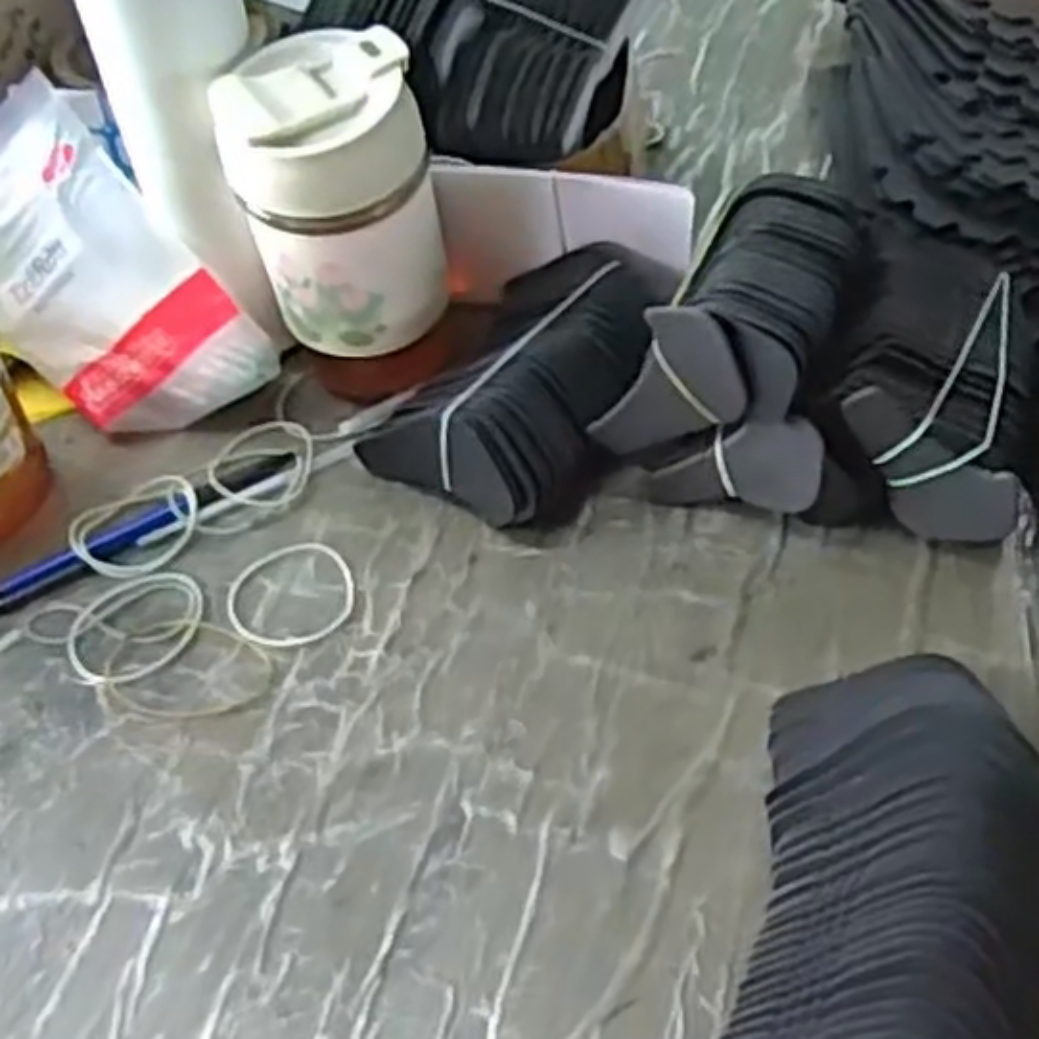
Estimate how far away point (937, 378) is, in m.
0.510
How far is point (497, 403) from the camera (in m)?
0.542
